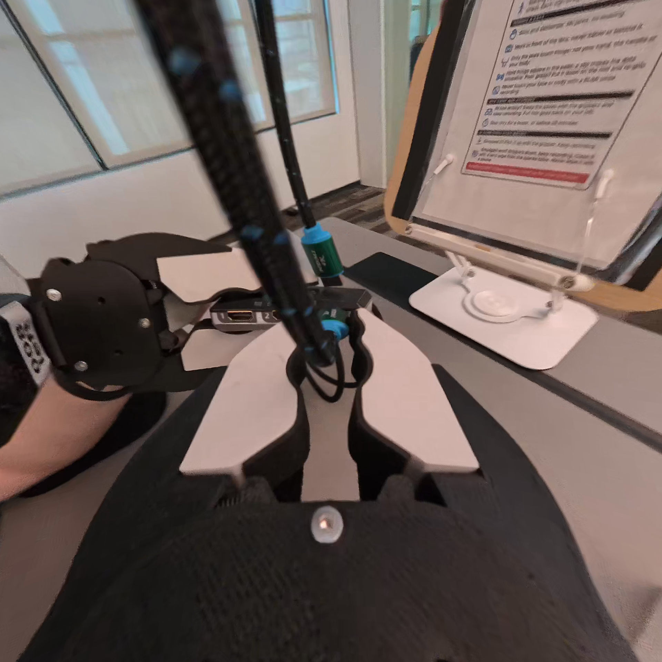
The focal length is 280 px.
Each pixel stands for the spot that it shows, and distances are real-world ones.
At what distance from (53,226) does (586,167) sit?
298.0cm

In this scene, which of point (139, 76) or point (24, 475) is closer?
point (24, 475)

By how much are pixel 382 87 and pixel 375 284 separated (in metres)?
3.09

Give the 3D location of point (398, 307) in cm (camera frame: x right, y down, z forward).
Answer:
(11.7, -4.1, 47.8)

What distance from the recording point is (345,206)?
9.780 ft

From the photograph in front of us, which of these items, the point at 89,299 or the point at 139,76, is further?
the point at 139,76

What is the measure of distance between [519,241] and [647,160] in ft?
0.32

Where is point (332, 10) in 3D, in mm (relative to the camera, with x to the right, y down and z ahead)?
(14, -2842, 2466)

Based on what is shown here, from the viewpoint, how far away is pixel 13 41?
1.65 metres

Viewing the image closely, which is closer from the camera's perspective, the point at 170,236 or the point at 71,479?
the point at 170,236

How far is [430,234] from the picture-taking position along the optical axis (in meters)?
0.35

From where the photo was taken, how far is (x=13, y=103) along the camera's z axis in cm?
174.4

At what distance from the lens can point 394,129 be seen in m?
3.08

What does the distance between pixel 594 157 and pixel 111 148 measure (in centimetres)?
291.4

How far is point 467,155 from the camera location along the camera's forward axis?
0.32 m

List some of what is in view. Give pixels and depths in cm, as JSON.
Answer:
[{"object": "grey table", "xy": [537, 422], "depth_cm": 30.3}, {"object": "tablet stand", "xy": [501, 315], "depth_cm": 41.7}]

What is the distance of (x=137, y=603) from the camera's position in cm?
4.1

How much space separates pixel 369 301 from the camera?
0.16m
